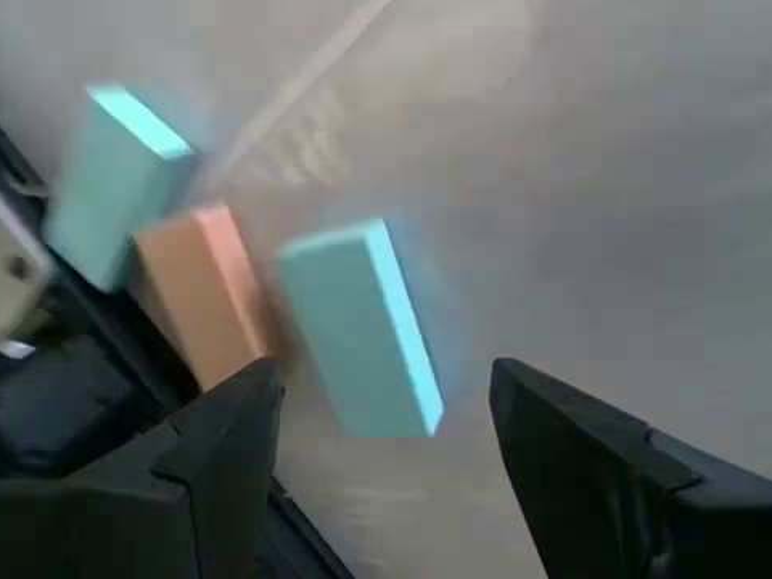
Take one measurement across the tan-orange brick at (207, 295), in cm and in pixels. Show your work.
Physical size ≈ 3.0 cm
Edges: (167, 313), (254, 275)
Size in the image = √((254 - 167)² + (313 - 275)²) = 95 px
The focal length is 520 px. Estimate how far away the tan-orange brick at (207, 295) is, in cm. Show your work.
Depth = focal length × physical size / size in the image = 520 × 3.0 / 95 = 16.4 cm
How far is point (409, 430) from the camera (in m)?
0.148
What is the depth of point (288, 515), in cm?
20.2
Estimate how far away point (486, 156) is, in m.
0.124
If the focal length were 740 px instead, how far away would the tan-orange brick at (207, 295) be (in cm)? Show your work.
Depth = focal length × physical size / size in the image = 740 × 3.0 / 95 = 23.4 cm
